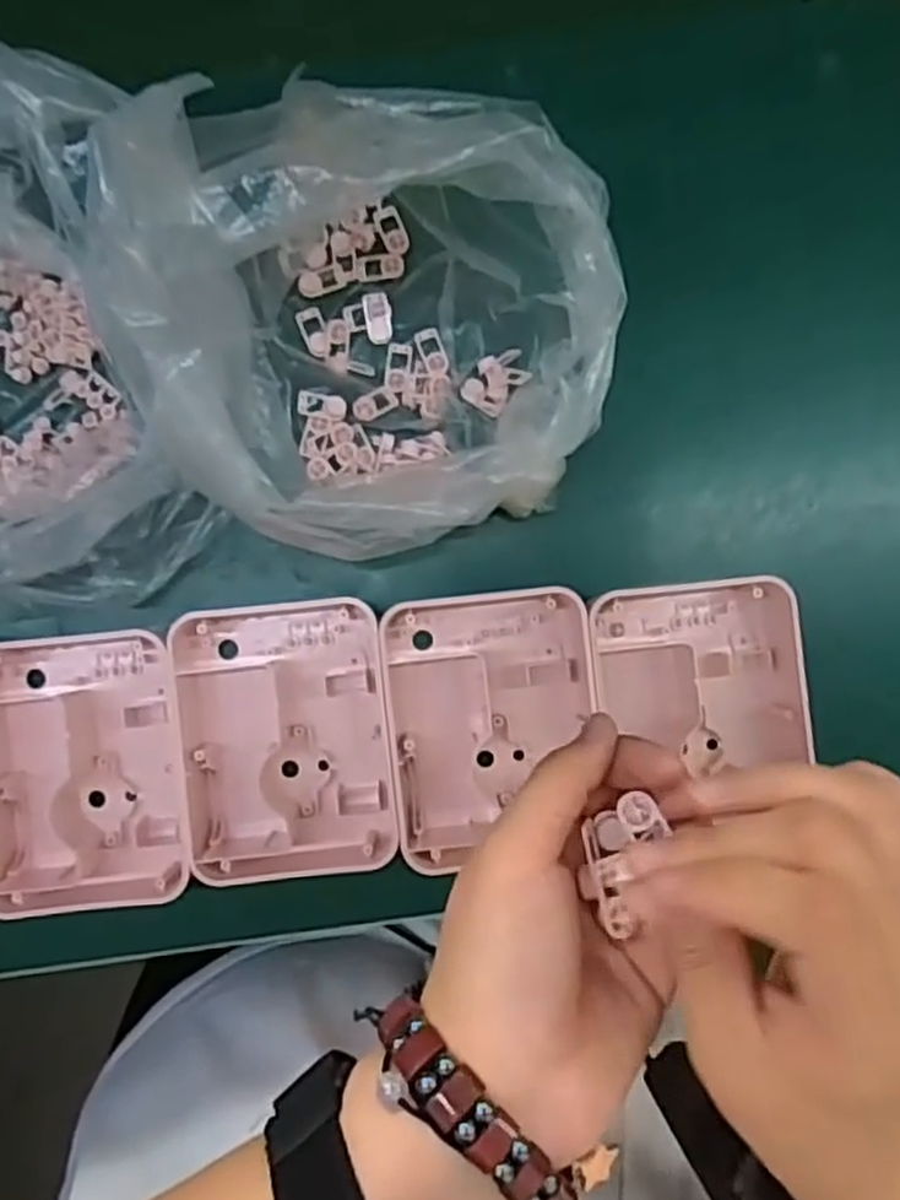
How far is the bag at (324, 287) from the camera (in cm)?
37.1
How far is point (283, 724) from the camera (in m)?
0.405
